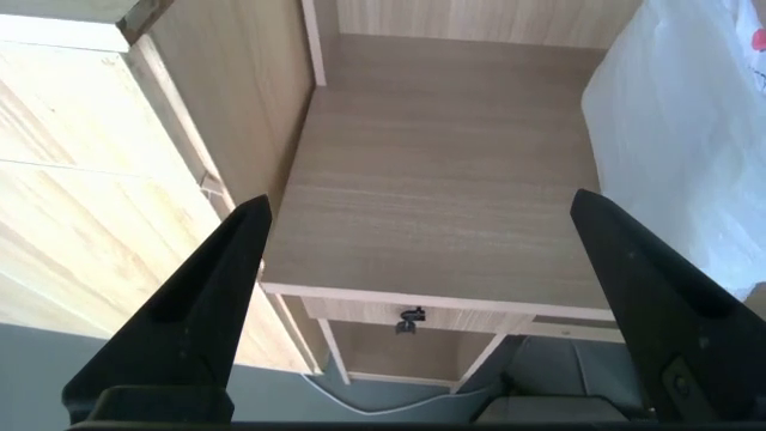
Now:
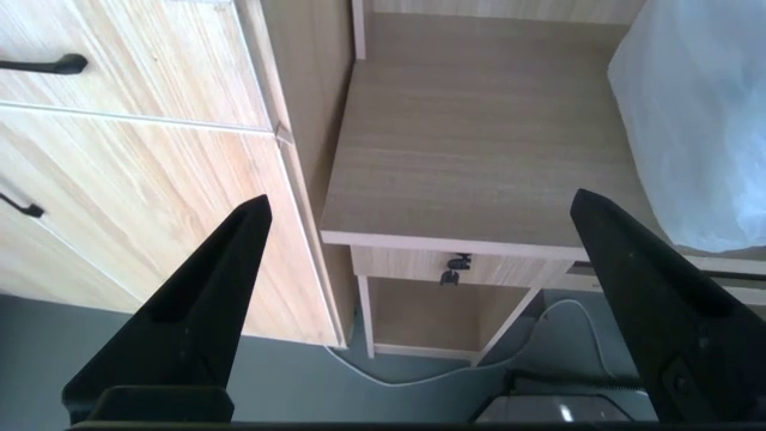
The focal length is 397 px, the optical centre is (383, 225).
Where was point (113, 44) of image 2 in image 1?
[0, 93]
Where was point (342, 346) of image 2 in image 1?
[317, 372]
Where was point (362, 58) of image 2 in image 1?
[322, 84]
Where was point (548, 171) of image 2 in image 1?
[513, 214]
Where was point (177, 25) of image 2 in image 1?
[67, 77]
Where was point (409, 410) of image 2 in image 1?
out of view
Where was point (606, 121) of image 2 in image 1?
[578, 156]
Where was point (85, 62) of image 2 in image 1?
out of view
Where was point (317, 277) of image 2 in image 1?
[276, 314]
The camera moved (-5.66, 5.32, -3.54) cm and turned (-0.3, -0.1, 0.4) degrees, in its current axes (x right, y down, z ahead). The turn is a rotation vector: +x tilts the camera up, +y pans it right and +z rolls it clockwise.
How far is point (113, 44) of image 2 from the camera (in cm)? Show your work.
Match in image 1: (0, 93)
Lens distortion: small
With the camera's turn undone = (0, 93) rotated by (0.3, 0.1, -0.4) degrees = (0, 94)
Disparity in x = 0 - 113 = -113 px
Pixels from centre = 0 - 383 = -383 px
Depth = (focal length * move right - pixels from centre * move ahead) / disparity = (397 * (-5.66) - (-383) * (-3.54)) / (-113) = (-2247.02 - 1355.82) / (-113) = -3602.84 / (-113) = 31.9 cm
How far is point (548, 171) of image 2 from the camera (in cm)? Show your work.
Match in image 1: (513, 214)
Lens distortion: small
With the camera's turn undone = (513, 214) rotated by (0.3, 0.1, -0.4) degrees = (514, 211)
Disparity in y = 211 - 171 = 40 px
Pixels from centre = 211 - 225 = -14 px
Depth = (focal length * move down - pixels from centre * move ahead) / disparity = (397 * 5.32 - (-14) * (-3.54)) / 40 = (2112.04 - 49.56) / 40 = 2062.48 / 40 = 51.6 cm
